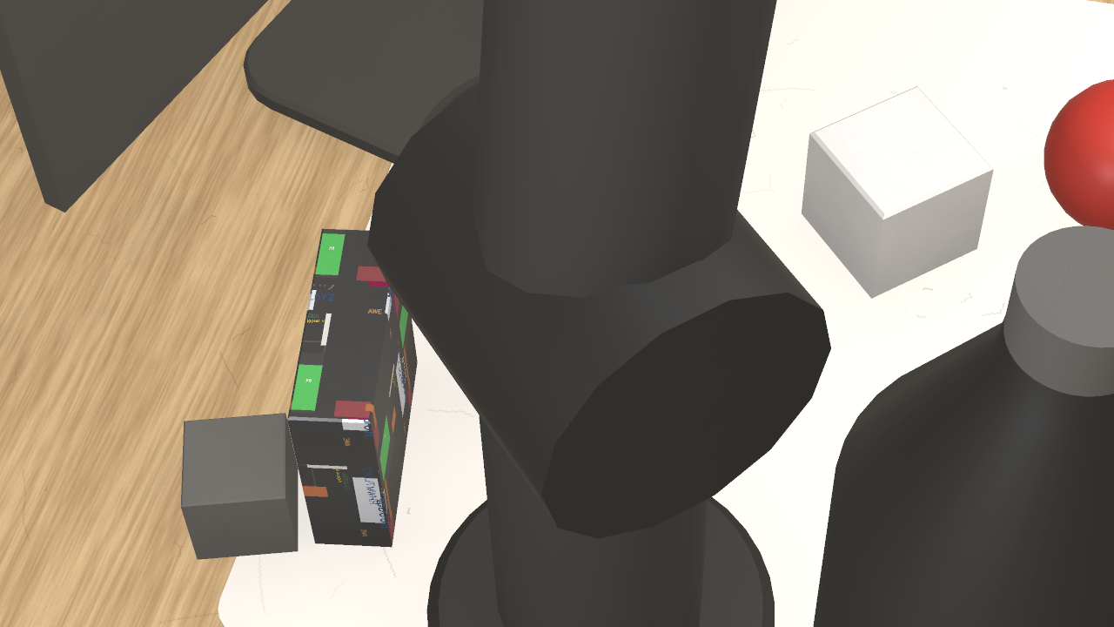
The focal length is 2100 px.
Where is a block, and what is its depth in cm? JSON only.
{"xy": [895, 191], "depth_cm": 76.5}
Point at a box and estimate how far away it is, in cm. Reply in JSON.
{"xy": [352, 395], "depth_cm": 68.0}
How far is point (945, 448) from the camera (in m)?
0.43
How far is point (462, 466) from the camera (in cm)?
75.5
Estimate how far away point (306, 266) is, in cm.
81.6
